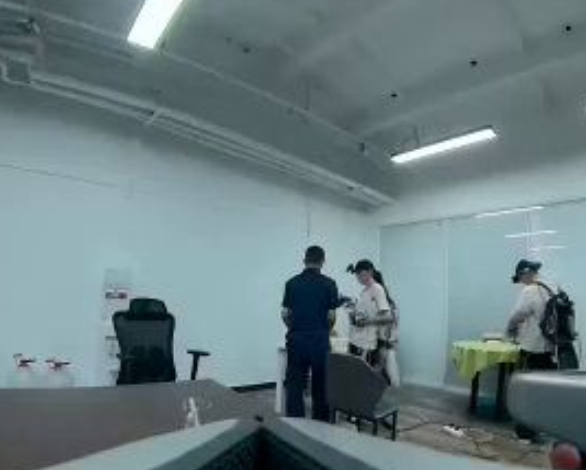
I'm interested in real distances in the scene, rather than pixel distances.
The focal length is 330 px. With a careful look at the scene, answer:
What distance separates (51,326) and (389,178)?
5206 mm

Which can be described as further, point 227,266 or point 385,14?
point 227,266

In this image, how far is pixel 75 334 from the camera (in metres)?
2.659

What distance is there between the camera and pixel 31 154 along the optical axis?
2.602 metres

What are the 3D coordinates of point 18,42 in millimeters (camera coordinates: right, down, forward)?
(-2286, -1697, 2066)

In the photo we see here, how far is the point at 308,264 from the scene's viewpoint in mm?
2700

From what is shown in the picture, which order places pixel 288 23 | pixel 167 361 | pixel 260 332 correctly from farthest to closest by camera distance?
pixel 260 332 > pixel 288 23 > pixel 167 361

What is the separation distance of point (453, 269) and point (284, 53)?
3585 mm

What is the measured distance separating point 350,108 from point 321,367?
3739mm

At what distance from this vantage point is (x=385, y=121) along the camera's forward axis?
14.594 feet

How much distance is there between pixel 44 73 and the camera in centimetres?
221.9

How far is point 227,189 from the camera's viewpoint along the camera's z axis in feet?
13.323

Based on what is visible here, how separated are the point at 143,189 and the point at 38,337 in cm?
183.4

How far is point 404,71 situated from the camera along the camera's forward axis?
3841mm

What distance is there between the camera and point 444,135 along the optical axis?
16.326 feet

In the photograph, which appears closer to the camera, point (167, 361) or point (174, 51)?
point (167, 361)

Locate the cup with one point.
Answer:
(189,413)

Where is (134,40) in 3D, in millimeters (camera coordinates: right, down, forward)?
(-1102, -1421, 2043)
